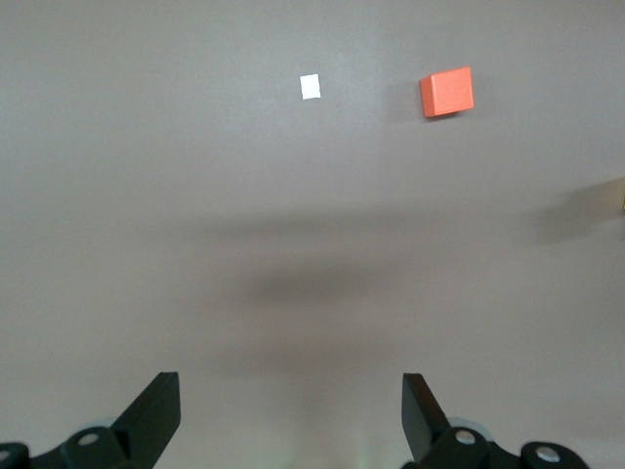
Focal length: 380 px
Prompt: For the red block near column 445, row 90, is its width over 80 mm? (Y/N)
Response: N

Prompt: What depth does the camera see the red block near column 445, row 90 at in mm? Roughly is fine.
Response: 463 mm

